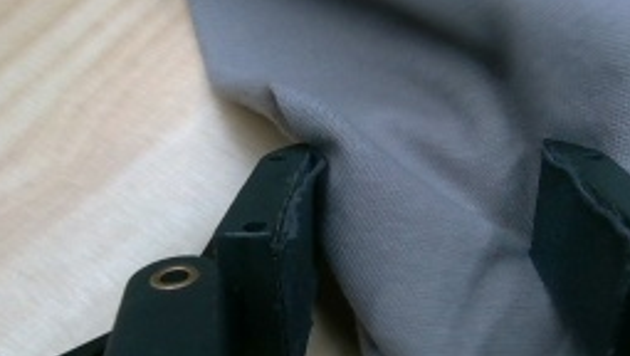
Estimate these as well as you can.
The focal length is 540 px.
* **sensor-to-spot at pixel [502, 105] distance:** 11.0 cm
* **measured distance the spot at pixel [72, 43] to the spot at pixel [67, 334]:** 7.0 cm
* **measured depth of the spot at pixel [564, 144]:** 9.7 cm
